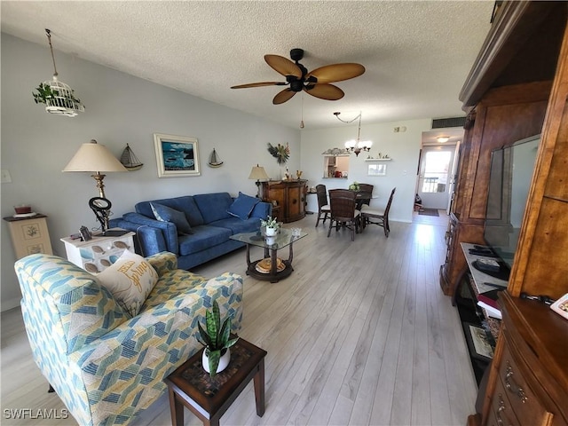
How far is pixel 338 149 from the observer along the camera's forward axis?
6164mm

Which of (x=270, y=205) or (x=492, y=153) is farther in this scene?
(x=270, y=205)

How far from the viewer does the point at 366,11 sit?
1.60 m

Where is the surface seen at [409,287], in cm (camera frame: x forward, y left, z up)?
(251, -145, -87)

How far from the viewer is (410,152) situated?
5250 mm

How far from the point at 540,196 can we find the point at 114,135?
12.1 ft

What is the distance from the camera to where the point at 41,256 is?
1158 mm

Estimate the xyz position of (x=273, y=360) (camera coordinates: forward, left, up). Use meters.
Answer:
(1.55, 0.07, -1.06)

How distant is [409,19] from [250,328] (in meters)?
2.78

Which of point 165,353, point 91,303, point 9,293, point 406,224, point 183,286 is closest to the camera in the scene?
point 91,303

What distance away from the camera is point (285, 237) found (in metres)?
2.83

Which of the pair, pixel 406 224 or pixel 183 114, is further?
pixel 406 224

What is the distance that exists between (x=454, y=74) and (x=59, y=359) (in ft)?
13.8

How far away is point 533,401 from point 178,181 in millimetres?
3899

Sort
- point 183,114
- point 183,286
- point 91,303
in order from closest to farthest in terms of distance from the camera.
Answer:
point 91,303, point 183,286, point 183,114

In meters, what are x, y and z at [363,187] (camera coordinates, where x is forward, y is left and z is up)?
(5.73, -2.09, 0.67)

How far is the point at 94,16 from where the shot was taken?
65.9 inches

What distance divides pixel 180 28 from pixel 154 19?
19 centimetres

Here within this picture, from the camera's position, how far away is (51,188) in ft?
7.43

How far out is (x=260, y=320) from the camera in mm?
1954

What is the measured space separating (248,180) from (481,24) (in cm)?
402

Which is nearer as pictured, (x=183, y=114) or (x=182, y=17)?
(x=182, y=17)

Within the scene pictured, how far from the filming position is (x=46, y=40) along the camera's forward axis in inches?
80.0
